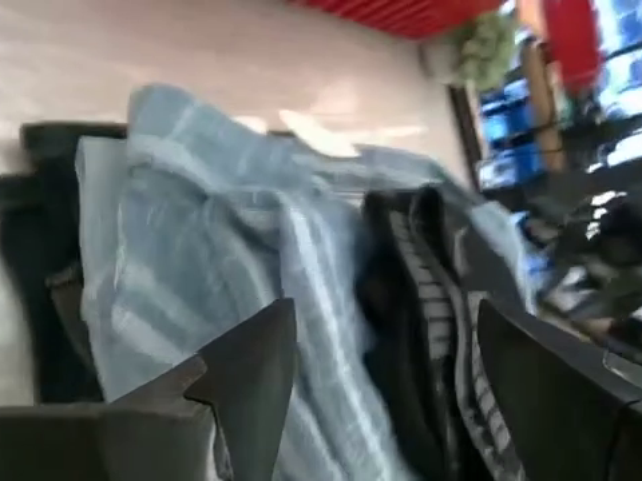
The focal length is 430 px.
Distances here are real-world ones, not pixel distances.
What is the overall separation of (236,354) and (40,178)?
21.6cm

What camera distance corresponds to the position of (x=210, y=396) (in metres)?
0.062

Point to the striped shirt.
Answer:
[250, 267]

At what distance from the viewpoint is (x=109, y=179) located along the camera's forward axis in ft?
0.613

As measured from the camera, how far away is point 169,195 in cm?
18.2

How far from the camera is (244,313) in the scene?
16.8 cm

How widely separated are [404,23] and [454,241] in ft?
1.603

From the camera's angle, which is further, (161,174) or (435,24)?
(435,24)

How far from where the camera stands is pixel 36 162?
0.238m

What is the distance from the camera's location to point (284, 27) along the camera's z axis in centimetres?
43.4

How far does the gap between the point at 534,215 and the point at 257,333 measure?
43.6 centimetres

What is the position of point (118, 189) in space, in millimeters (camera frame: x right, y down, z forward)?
(-84, -21, 186)

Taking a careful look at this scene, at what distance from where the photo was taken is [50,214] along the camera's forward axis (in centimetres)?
23.8

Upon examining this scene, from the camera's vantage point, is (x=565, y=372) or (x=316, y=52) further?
(x=316, y=52)

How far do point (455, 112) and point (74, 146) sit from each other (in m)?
0.707

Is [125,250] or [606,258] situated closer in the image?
[125,250]

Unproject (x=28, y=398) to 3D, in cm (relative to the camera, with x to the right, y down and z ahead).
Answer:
(-14.4, 7.8, 22.0)

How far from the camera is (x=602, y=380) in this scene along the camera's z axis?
0.202 feet
